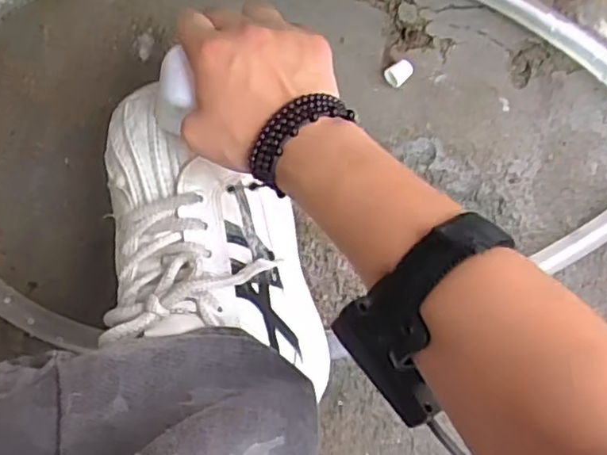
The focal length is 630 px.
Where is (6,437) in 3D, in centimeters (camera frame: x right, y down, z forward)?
(-12.3, 8.7, 25.8)

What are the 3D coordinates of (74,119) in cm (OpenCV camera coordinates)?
(-18.0, -8.5, 49.0)

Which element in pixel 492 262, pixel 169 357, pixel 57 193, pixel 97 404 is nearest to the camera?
pixel 492 262

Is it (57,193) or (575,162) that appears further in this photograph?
(575,162)

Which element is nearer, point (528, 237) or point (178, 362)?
point (178, 362)

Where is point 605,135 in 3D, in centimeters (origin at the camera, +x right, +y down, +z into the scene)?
(26.8, -8.2, 57.1)

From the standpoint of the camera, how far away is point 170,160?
407 millimetres

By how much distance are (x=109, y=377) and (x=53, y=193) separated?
0.778 feet

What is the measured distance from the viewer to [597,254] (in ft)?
1.87

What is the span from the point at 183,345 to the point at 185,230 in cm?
8.5

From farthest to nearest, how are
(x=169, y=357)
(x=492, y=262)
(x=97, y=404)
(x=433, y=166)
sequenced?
(x=433, y=166) > (x=169, y=357) > (x=97, y=404) > (x=492, y=262)

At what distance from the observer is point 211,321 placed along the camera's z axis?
364mm

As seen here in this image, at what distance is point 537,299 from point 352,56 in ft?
1.10

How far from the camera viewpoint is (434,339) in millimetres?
264

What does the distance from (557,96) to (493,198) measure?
4.25 inches

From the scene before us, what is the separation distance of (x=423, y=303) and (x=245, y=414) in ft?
0.30

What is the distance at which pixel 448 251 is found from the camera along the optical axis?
26.1cm

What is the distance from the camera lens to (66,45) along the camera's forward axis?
1.596ft

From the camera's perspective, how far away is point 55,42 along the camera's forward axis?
1.590 ft

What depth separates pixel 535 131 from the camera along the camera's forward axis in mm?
555

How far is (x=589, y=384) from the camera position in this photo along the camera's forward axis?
0.715 feet
